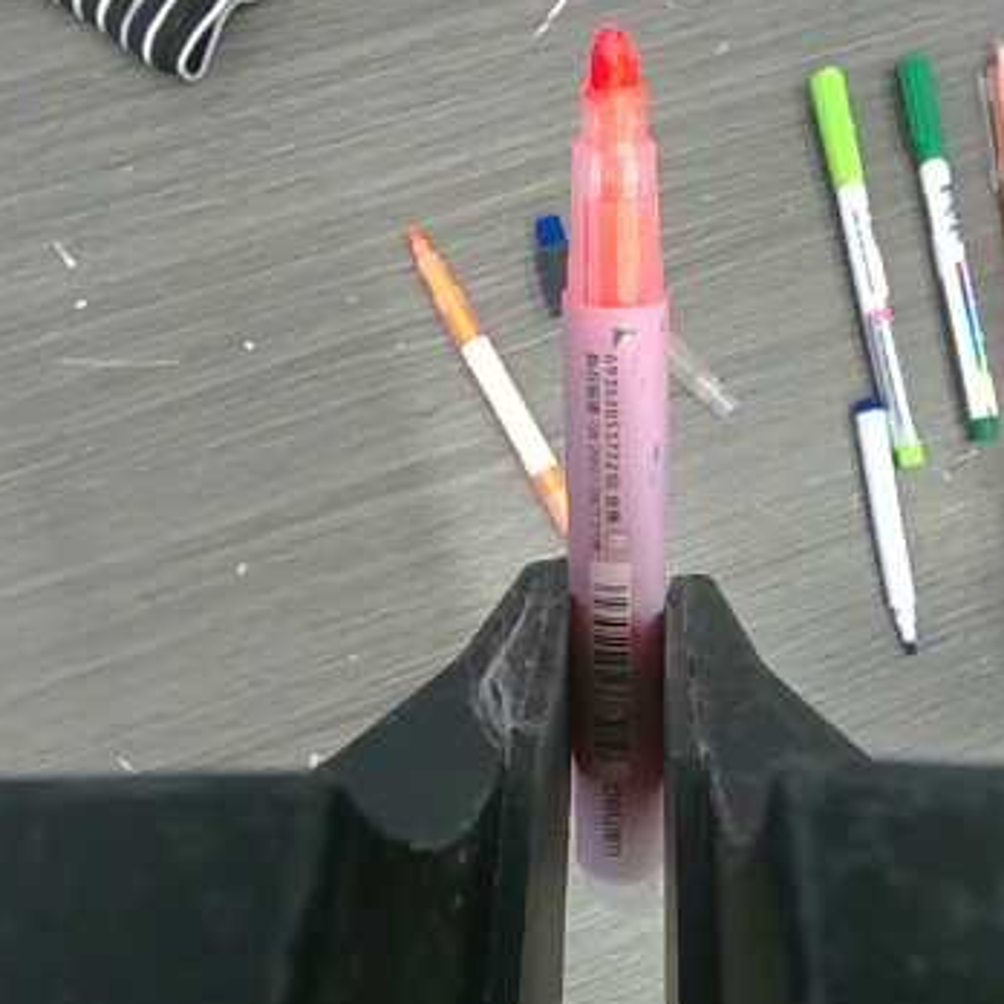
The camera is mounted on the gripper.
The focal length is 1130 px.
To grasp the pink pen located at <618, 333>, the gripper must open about 11 millimetres.
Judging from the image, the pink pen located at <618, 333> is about 94 millimetres long.
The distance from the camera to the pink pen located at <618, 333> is 111 millimetres.
